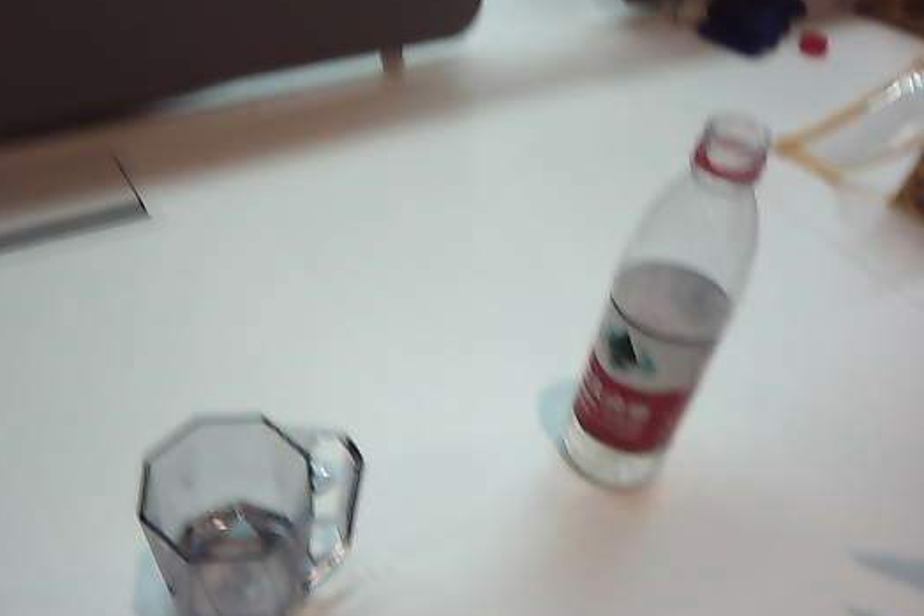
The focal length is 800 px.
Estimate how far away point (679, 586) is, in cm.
45.9
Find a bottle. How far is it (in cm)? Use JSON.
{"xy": [686, 258], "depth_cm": 39.5}
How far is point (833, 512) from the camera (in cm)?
50.2
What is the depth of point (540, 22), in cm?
97.6
